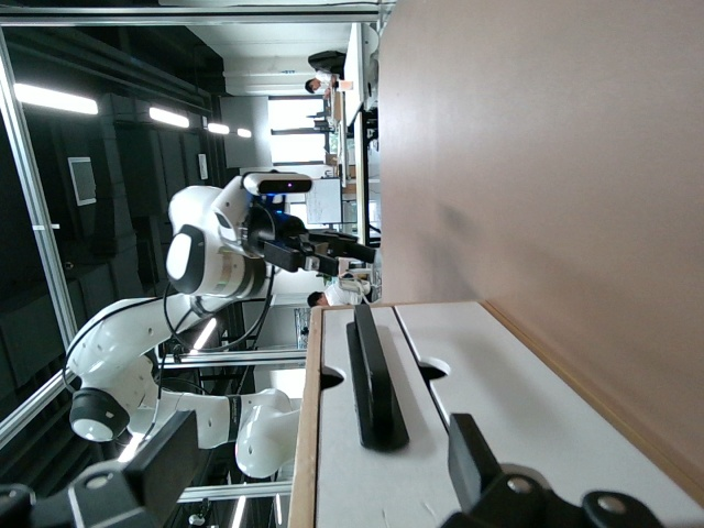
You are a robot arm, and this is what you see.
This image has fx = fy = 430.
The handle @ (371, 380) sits 25.9 cm from the camera.
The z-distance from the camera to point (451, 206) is 63.2 cm.
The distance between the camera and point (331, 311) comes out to 47.5 cm.
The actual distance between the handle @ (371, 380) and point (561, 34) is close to 29.1 cm.
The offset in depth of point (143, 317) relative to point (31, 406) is -65.3 cm.
